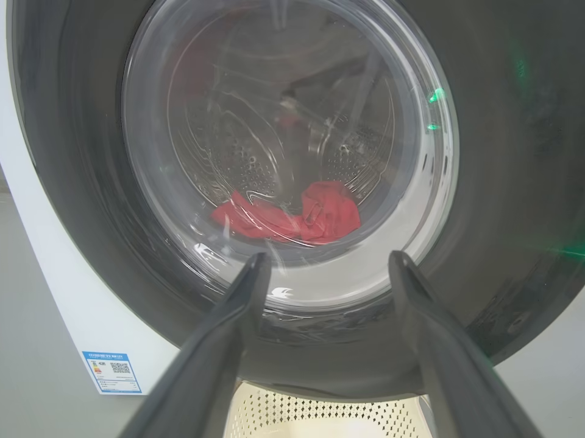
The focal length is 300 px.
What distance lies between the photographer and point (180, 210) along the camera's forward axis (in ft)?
1.280

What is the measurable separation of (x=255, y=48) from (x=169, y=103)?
0.110 m

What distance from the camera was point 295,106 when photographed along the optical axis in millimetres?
362

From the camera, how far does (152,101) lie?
331 mm

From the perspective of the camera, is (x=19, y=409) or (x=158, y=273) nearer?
(x=158, y=273)

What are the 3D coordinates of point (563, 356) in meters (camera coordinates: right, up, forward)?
(0.690, -0.352, 0.641)

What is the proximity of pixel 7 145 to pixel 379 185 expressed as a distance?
0.409m

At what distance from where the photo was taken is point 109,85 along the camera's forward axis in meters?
0.297

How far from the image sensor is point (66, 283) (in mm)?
416

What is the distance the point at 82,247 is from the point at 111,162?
4.10 inches

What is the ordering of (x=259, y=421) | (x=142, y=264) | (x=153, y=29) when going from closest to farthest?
(x=153, y=29)
(x=142, y=264)
(x=259, y=421)

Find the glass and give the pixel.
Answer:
[298, 216]

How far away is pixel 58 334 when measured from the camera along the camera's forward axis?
673 millimetres

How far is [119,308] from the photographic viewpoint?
1.425 feet

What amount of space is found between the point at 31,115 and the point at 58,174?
0.054 metres

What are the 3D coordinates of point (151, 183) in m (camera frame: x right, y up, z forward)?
(-0.162, 0.041, 0.367)

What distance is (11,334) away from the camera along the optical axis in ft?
2.191

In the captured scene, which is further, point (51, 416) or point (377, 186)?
point (51, 416)
